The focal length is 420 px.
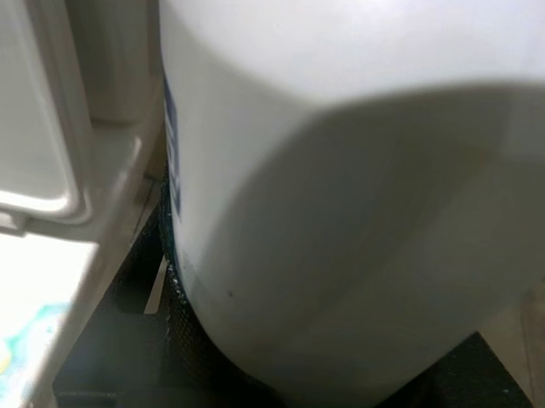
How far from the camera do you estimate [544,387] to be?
696 mm

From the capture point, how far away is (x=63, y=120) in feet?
0.612

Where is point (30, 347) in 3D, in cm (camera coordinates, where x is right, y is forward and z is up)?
(-14.2, 22.8, -8.4)

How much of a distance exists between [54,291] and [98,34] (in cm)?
15.4

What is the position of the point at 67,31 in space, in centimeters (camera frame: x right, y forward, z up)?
(-8.7, 17.1, 7.4)

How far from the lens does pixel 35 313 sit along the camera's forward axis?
237mm

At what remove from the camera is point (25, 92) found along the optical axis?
17.3 cm

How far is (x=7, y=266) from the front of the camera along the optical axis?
24.5 centimetres

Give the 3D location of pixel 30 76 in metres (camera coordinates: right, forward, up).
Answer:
(-0.102, 0.168, 0.054)

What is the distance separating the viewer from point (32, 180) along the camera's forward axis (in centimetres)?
21.4

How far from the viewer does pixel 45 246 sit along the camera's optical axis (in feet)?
0.837

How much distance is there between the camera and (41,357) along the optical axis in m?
0.228

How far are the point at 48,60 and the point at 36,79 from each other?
1.0cm

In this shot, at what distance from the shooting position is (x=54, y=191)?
22.0 centimetres
